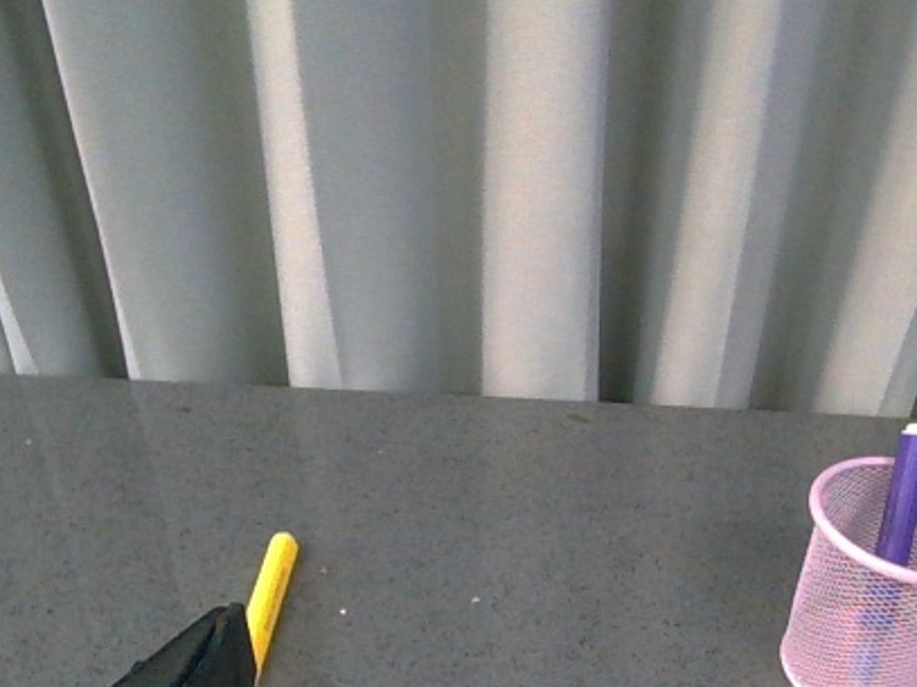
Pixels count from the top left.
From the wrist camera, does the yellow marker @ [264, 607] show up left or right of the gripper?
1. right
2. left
2. left
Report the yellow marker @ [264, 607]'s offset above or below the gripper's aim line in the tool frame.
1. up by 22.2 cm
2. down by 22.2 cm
2. down by 22.2 cm
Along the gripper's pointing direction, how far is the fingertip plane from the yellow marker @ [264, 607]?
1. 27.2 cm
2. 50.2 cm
1. 27.2 cm
